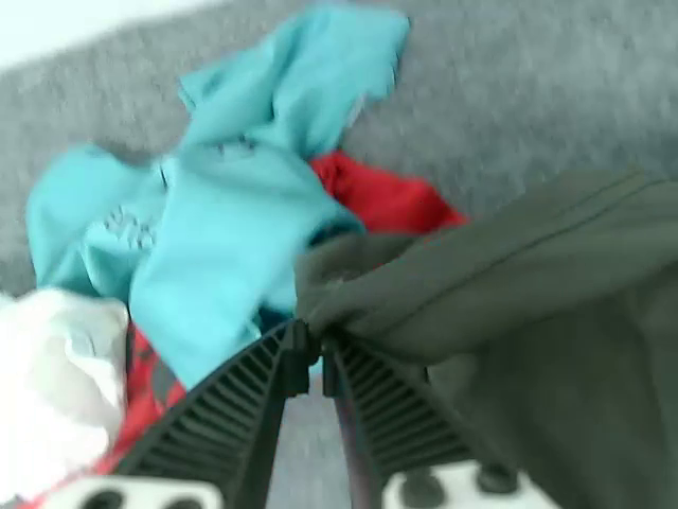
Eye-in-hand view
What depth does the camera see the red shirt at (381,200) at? 25.7 cm.
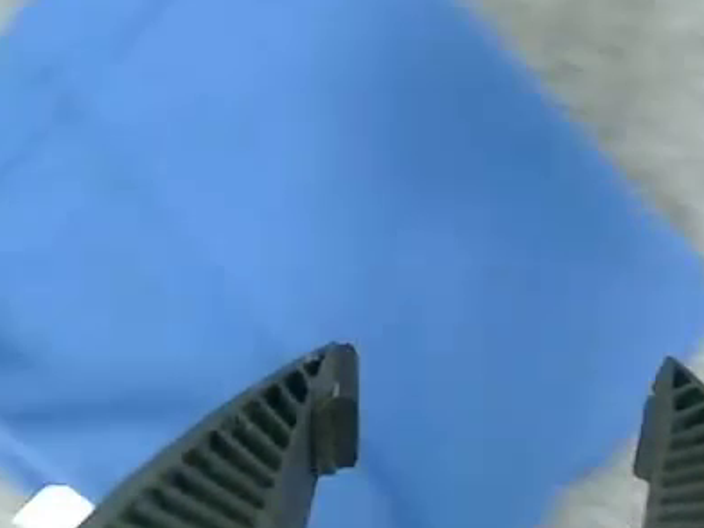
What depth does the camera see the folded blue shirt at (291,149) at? 19.9 cm.
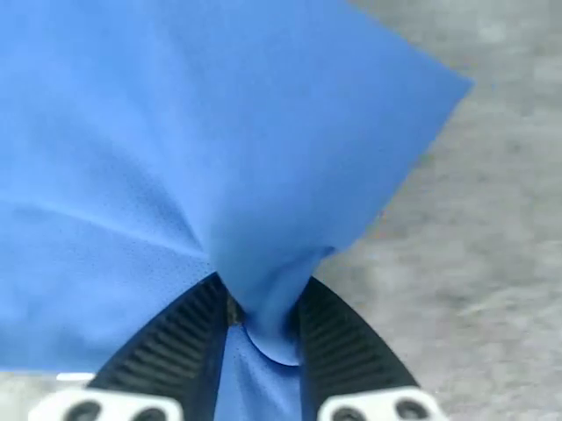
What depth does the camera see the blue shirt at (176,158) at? 11.7 cm.
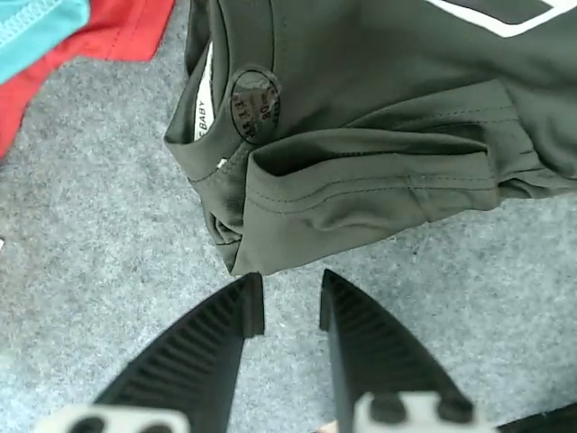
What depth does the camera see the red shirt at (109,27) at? 16.8 cm.
